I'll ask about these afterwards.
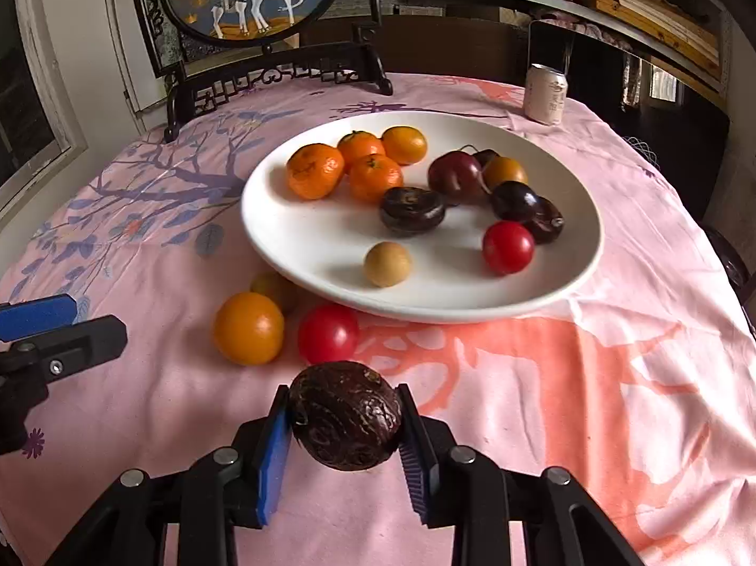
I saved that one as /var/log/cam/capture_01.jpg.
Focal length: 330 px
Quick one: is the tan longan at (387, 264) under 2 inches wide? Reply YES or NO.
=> YES
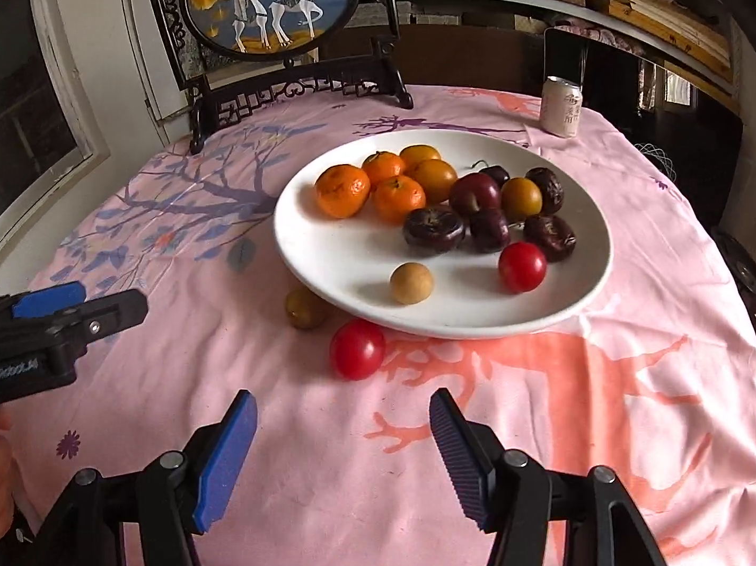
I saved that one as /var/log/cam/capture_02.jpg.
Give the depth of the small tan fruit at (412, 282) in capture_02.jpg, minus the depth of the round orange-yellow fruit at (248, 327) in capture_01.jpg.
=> 1.3 inches
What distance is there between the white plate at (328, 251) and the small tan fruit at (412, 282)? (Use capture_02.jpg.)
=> 2.9 inches
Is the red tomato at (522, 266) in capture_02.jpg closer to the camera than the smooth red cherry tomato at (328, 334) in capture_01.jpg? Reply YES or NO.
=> NO
